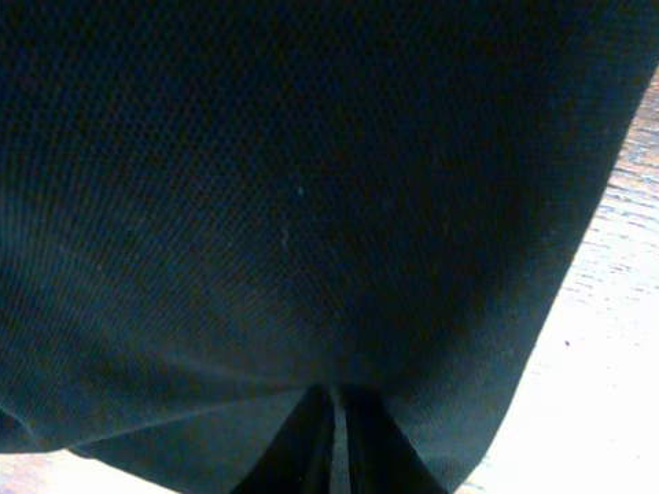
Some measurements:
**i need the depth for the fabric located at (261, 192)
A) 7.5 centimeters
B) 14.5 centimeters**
A) 7.5 centimeters

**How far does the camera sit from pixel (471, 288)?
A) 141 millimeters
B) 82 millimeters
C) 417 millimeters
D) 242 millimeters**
B) 82 millimeters

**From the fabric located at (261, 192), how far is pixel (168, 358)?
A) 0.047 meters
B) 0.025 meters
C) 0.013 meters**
A) 0.047 meters

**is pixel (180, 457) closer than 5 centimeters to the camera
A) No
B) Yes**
A) No

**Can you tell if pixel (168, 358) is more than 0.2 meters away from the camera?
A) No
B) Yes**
A) No

